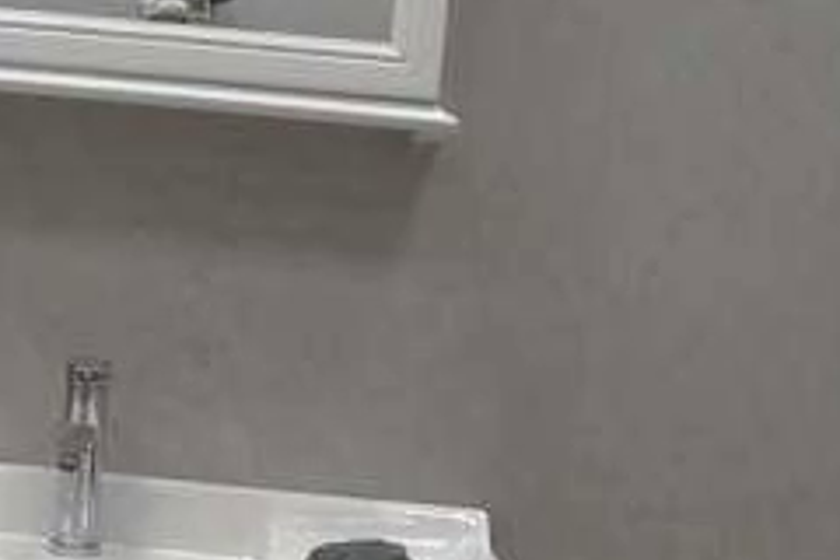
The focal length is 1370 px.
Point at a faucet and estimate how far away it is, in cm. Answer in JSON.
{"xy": [75, 537], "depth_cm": 126.0}
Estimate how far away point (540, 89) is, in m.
1.286
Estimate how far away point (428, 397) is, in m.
1.313
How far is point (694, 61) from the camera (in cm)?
127.9
